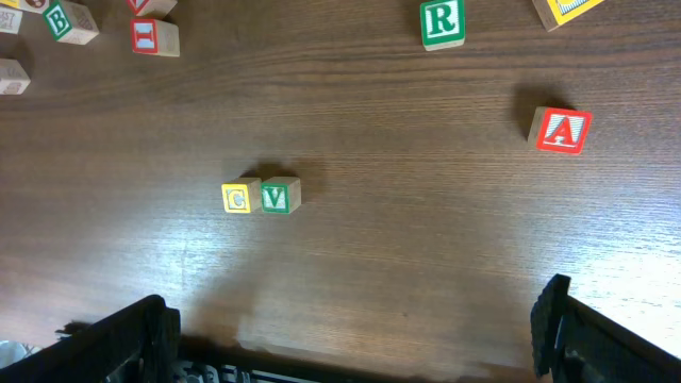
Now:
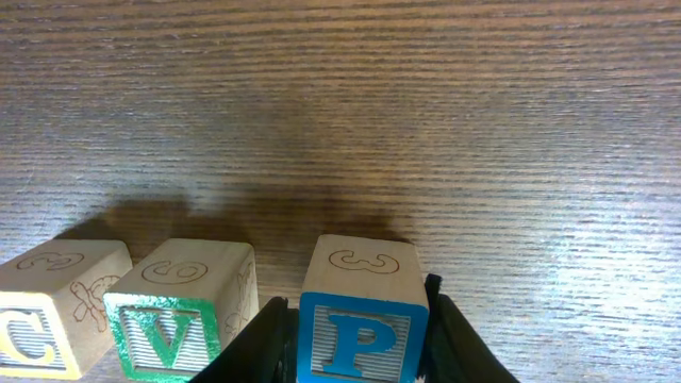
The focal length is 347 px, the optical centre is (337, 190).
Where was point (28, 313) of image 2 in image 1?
[239, 191]
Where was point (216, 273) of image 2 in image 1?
[288, 181]
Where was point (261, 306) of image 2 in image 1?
[302, 200]
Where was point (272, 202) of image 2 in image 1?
[305, 163]
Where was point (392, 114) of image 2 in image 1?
[338, 136]
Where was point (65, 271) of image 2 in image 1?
[247, 182]
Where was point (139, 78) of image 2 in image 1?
[269, 127]
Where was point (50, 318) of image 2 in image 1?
[245, 192]
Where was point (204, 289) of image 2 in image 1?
[285, 183]
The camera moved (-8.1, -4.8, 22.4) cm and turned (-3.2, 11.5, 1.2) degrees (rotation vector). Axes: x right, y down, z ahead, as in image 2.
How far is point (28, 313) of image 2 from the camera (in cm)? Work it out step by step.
In image 1: (239, 191)
Lens distortion: small
Corrected for the turn = (239, 191) rotated by (3.2, -11.5, -1.2) degrees = (158, 174)
Shift in y = 174 - 313 = -139 px
Pixels from centre = 174 - 190 = -16 px
Depth = (focal length × move down - pixels from centre × move ahead) / shift = (347 × (-4.8) - (-16) × 22.4) / (-139) = (-1665.6 - (-358.4)) / (-139) = -1307.2 / (-139) = 9.4 cm
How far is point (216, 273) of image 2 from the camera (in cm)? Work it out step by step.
In image 1: (288, 181)
Lens distortion: small
Corrected for the turn = (288, 181) rotated by (3.2, -11.5, -1.2) degrees = (213, 162)
Shift in y = 162 - 273 = -111 px
Pixels from centre = 162 - 190 = -28 px
Depth = (focal length × move down - pixels from centre × move ahead) / shift = (347 × (-4.8) - (-28) × 22.4) / (-111) = (-1665.6 - (-627.2)) / (-111) = -1038.4 / (-111) = 9.4 cm
